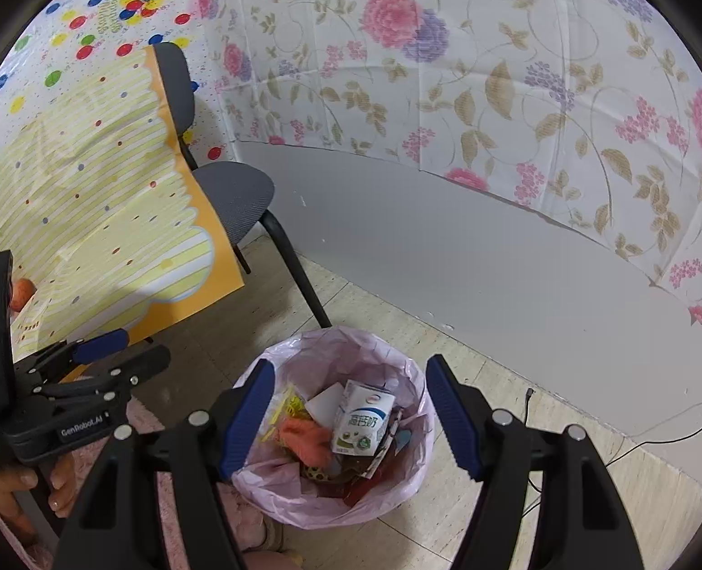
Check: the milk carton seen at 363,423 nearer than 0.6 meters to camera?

Yes

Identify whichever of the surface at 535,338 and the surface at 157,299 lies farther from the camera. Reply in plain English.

It's the surface at 535,338.

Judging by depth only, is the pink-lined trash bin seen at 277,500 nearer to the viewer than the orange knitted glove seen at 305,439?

Yes

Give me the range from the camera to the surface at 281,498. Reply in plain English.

0.243 meters, roughly.

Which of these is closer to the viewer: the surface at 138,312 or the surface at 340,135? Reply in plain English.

The surface at 138,312 is closer.

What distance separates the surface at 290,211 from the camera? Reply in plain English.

Maybe 0.827 meters.

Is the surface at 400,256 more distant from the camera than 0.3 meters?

Yes

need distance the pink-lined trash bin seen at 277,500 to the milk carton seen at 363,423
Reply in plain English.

roughly 0.174 meters

